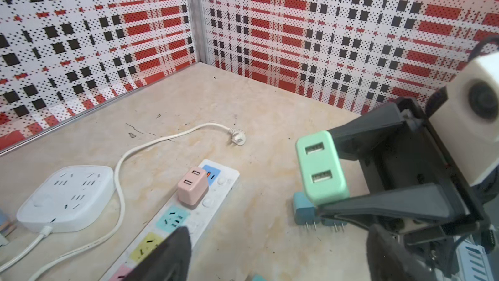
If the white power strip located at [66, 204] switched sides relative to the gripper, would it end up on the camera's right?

Yes

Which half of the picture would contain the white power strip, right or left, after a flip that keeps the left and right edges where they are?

Left

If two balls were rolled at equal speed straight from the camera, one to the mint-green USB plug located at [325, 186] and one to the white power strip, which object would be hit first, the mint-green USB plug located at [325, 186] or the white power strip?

The mint-green USB plug

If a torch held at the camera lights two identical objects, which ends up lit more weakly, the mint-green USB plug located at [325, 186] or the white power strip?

The white power strip

